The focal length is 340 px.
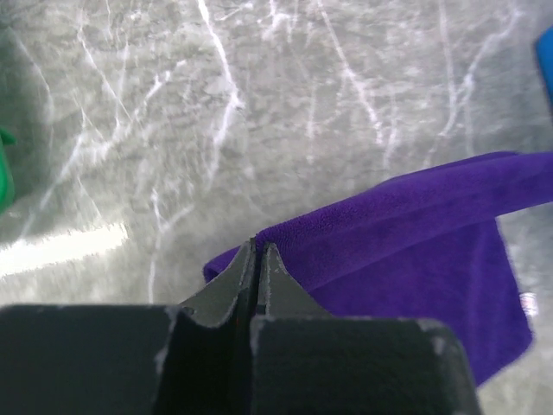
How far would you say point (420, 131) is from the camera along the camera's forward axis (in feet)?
1.07

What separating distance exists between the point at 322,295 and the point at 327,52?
207mm

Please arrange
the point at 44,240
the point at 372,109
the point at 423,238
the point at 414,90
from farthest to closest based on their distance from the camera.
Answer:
the point at 414,90
the point at 372,109
the point at 423,238
the point at 44,240

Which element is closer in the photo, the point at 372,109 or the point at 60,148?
the point at 60,148

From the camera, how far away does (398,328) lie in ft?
0.11

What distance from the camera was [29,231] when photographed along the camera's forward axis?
0.20m

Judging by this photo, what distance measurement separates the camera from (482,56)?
37.3 centimetres

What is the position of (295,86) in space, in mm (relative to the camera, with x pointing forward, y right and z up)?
(280, 16, 103)

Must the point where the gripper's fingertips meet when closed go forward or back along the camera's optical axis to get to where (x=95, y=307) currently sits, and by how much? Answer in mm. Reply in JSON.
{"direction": "back", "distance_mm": 115}

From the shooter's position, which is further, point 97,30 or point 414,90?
point 414,90

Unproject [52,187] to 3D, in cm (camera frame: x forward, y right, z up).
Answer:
(20.8, -13.9, 1.4)

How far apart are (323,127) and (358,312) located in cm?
15.4

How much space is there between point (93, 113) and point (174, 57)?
0.07 meters

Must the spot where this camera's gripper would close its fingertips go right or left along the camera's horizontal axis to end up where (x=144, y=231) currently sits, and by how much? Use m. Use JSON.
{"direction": "left", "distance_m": 0.081}

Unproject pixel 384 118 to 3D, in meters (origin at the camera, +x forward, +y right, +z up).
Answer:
(0.310, 0.100, 0.084)

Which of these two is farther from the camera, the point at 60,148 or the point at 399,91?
the point at 399,91

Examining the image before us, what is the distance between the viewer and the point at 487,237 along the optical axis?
0.33 metres

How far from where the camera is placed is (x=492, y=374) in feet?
1.02

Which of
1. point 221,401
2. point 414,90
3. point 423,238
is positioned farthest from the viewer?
point 414,90

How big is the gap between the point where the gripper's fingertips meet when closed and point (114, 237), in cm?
11.9

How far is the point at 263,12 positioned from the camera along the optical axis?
278mm

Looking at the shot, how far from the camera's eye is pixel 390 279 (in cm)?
28.3

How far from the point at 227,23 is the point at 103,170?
149 millimetres

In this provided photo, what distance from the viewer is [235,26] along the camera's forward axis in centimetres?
26.7

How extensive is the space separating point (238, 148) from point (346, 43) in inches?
5.86

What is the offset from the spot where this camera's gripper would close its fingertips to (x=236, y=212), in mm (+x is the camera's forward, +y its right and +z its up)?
(100, -23, 16)

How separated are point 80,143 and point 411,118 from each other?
0.28 m
